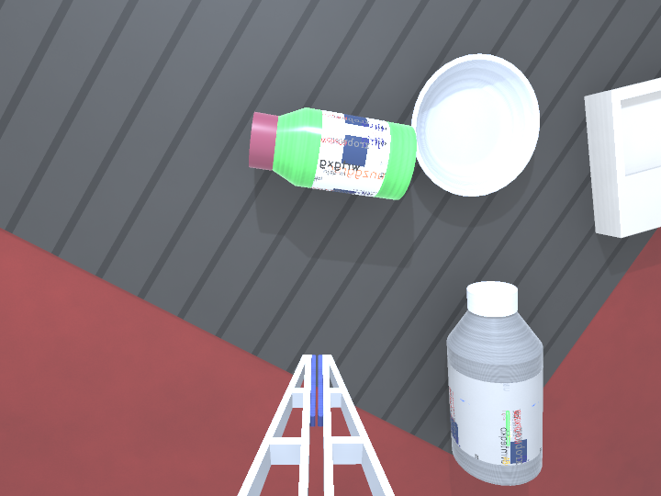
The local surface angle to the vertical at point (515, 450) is 84 degrees.
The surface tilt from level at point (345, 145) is 9 degrees.
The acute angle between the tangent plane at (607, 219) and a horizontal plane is 90 degrees.
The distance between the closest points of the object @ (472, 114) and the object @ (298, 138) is 0.004 m.
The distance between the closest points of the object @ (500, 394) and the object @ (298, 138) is 0.075 m.
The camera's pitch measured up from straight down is 14 degrees.
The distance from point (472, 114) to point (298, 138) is 0.121 m.
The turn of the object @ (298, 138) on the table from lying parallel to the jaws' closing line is 8 degrees.
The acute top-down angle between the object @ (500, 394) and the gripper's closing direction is 83 degrees.
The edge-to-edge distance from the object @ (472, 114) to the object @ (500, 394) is 0.058 m.
